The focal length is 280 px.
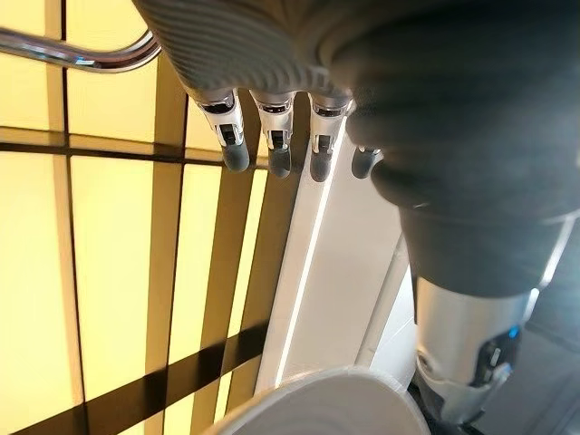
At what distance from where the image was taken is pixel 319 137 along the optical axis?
0.162 meters

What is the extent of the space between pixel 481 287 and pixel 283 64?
0.241 ft

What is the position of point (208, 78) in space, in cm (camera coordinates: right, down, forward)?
(-2.8, -5.0, 9.1)

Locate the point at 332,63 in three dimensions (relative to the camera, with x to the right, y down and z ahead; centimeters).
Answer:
(0.8, -3.8, 6.4)

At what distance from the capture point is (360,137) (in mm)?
67

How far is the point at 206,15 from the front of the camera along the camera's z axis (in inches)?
2.74

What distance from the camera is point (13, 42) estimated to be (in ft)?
0.720

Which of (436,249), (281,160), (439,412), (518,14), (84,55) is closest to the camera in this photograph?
(518,14)

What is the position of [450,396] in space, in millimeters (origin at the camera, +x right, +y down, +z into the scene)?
(41, 44, 77)

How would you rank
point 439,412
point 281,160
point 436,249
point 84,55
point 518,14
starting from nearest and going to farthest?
point 518,14 → point 436,249 → point 439,412 → point 281,160 → point 84,55

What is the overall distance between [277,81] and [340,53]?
3.3 cm

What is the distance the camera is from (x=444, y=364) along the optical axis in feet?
0.239

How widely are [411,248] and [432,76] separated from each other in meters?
0.035

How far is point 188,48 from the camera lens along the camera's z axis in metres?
0.080

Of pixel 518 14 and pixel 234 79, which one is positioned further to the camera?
pixel 234 79

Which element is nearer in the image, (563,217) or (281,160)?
(563,217)

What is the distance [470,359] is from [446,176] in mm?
47

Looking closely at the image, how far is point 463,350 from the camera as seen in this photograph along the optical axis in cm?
6.8

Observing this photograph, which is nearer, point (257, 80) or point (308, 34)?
point (308, 34)

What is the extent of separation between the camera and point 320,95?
0.107m

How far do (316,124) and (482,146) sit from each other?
0.120 m

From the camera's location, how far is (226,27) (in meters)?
0.071

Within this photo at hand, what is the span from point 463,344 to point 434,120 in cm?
5.2
